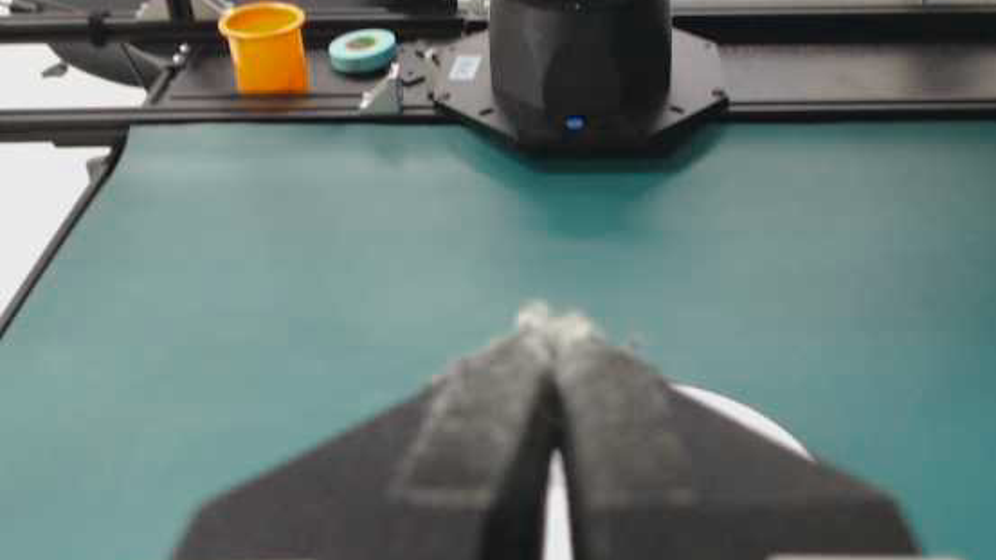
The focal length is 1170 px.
Q: Tell me how wide the orange cup is. Measure in cm.
A: Around 4.9 cm across.
Q: What's the camera's distance to the orange cup (cm)?
A: Roughly 83.3 cm from the viewpoint.
